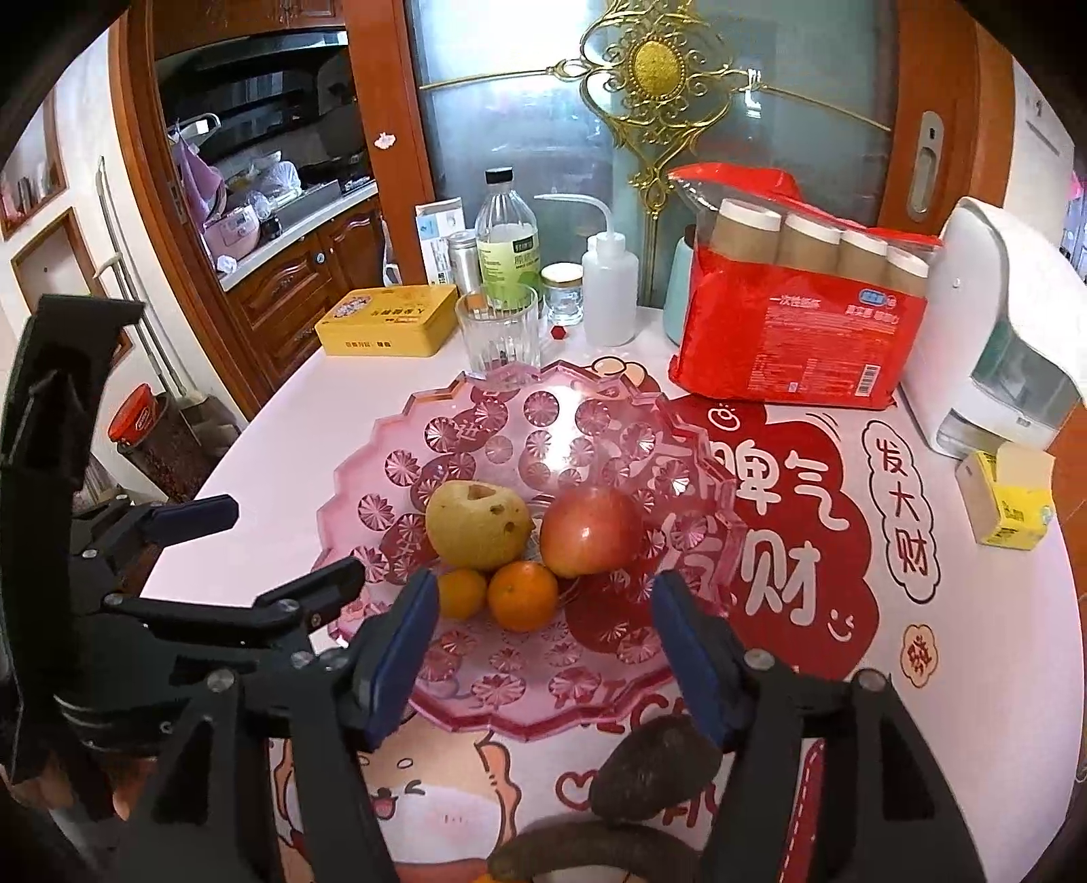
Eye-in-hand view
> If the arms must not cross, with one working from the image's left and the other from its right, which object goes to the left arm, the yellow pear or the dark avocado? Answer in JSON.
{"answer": "the yellow pear"}
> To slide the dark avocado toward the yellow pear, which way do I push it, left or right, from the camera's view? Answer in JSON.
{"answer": "left"}
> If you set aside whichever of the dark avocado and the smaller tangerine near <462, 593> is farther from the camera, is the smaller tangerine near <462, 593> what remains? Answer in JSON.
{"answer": "no"}
